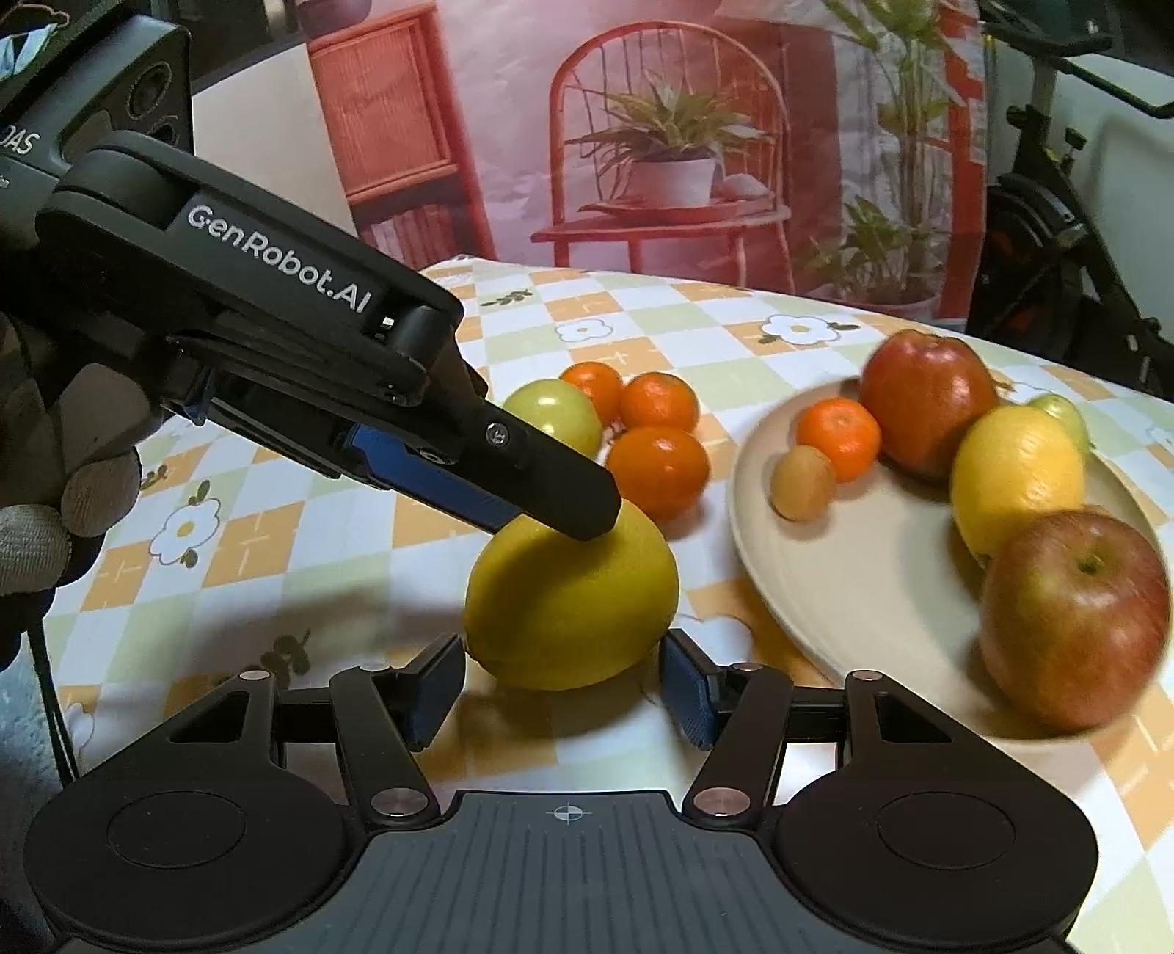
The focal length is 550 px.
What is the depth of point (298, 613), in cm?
21.2
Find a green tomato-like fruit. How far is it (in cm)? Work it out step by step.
Pixel: (552, 405)
Opposite edges: (521, 388), (601, 433)
Size in the image = √((601 − 521)² + (433 − 388)²) = 92 px
True size ≈ 4.0 cm
Depth = focal length × true size ÷ size in the image = 550 × 4.0 ÷ 92 = 23.9 cm
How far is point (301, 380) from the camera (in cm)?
9.3
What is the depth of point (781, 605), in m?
0.17
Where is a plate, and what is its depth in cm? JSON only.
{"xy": [874, 584], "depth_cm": 17.2}
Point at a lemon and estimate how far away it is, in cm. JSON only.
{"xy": [560, 610], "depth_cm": 12.7}
